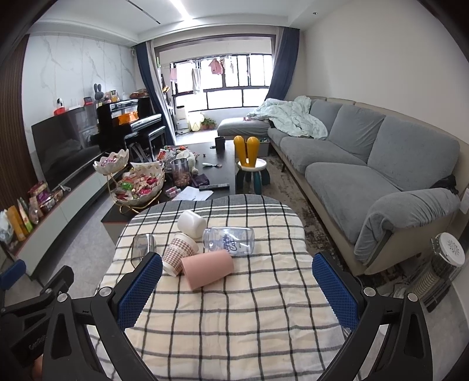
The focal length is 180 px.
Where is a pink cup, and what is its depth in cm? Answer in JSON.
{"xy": [204, 269], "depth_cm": 34.9}
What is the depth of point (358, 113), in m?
1.302
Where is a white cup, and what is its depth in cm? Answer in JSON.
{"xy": [191, 224], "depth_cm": 48.1}
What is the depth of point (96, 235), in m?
1.220
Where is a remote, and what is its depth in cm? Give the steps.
Location: (212, 185)
Endpoints: (198, 188), (229, 185)
Apparent size = √((229 − 198)² + (188 − 185)²) = 31 px
Actual size ≈ 15.8 cm
Distance = focal length × actual size / apparent size = 180 × 15.8 / 31 = 91.7 cm
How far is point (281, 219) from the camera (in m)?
0.552
